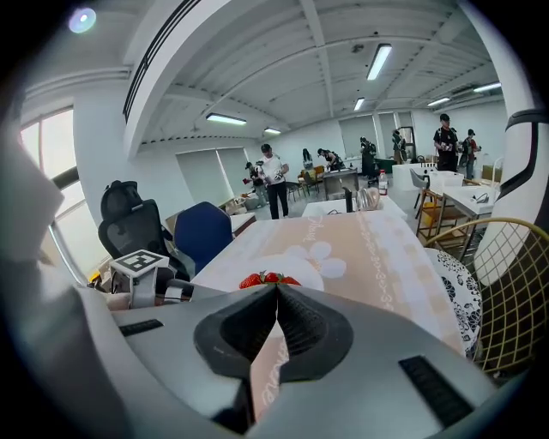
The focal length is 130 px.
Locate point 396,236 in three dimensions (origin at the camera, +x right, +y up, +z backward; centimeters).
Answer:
(31.9, -4.3, -27.1)

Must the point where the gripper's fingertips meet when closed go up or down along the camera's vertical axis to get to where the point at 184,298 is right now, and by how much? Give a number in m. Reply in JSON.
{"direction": "down", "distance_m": 0.046}

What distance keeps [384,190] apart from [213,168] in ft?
14.317

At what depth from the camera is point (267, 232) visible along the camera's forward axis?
1.695 ft

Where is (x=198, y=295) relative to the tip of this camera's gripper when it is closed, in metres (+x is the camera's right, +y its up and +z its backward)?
(-0.093, -0.043, -0.030)

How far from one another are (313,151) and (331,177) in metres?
2.439

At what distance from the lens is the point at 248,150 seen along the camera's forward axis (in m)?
5.007

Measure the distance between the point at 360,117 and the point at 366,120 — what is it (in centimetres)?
25.3

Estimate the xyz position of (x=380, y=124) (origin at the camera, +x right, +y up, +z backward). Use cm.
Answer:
(378.4, 349.4, -332.4)

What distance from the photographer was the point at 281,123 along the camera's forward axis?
13.035 feet

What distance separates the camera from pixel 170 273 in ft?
0.443

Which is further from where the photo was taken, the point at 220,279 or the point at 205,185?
the point at 205,185

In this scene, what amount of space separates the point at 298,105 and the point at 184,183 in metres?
3.846

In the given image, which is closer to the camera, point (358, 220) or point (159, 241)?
point (358, 220)

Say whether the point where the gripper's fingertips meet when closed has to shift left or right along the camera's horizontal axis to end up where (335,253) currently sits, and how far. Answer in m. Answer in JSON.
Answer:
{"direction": "right", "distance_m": 0.157}

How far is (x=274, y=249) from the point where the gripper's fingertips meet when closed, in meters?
0.298

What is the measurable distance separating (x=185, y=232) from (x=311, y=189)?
401.4 cm

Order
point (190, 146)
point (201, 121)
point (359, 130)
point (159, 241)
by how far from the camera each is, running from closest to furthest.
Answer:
point (159, 241), point (201, 121), point (190, 146), point (359, 130)

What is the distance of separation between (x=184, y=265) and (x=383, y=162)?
525.1 centimetres

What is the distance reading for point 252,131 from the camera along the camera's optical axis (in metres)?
4.137

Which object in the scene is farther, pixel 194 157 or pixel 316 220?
pixel 194 157

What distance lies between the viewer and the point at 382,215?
0.370m

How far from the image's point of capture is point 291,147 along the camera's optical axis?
470.4 cm

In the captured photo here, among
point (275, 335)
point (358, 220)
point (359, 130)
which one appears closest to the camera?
point (275, 335)

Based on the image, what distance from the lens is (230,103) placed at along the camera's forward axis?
2.064 meters

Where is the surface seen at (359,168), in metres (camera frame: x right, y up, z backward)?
(2.742, 1.711, -3.695)

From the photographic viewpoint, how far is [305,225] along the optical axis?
476 mm
